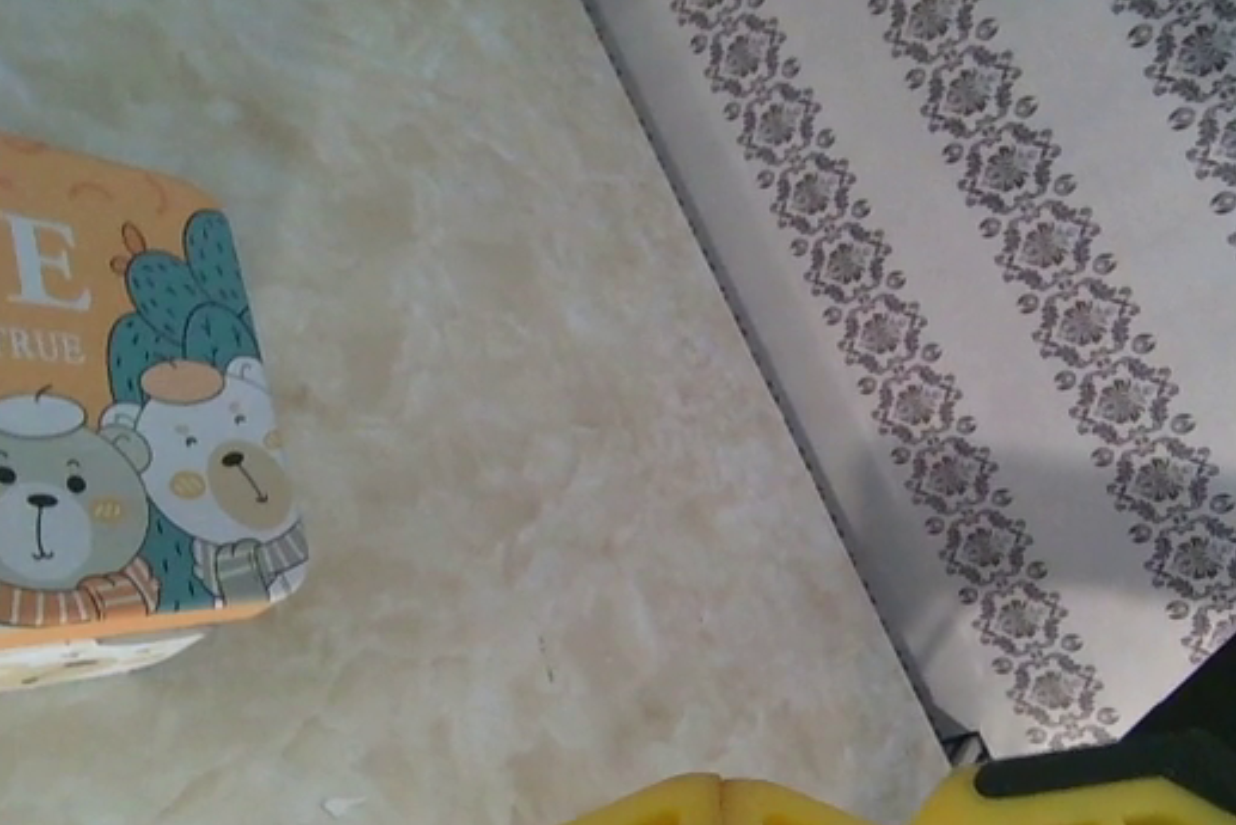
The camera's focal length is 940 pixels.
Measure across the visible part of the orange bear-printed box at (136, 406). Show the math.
True size ≈ 13.7 cm
Opposite edges: (136, 170), (136, 665)
Size in the image = 665 - 170 = 495 px
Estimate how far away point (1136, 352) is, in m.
0.635
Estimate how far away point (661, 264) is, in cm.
63.6
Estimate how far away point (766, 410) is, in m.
0.674
